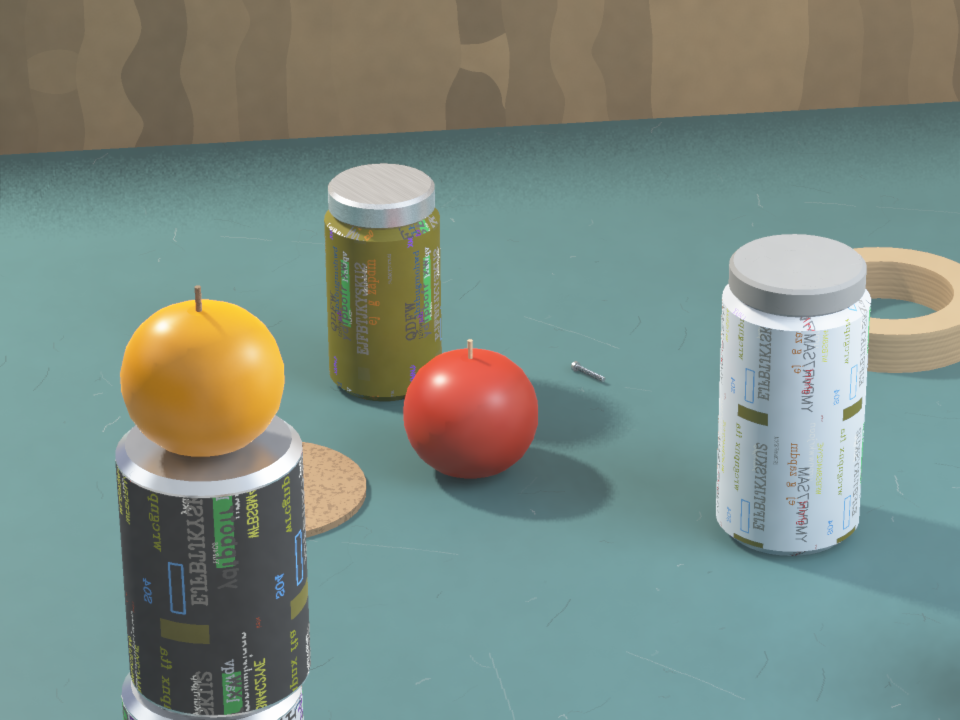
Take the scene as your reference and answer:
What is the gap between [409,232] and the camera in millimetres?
1708

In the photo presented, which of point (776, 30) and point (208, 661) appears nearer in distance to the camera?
point (208, 661)

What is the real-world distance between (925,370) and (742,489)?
23.2cm

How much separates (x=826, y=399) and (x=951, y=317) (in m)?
0.251

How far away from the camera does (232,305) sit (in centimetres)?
123.9

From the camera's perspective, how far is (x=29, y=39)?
6.654ft

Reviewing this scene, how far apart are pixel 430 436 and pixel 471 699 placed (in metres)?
0.198

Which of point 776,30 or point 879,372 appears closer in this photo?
point 879,372

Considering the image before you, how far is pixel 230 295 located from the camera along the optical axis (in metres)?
1.874

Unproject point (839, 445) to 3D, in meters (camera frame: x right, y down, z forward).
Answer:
(0.178, 0.042, 1.575)

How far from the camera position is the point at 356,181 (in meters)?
1.725

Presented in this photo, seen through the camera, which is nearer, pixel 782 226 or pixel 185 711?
pixel 185 711

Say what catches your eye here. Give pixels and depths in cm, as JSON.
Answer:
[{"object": "can", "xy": [215, 574], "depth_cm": 124.2}]

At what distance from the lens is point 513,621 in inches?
61.03

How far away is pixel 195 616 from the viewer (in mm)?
1251

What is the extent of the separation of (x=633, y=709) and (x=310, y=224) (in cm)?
56.9

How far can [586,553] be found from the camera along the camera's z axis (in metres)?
1.607

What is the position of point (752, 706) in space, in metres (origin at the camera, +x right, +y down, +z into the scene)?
(0.127, 0.162, 1.482)
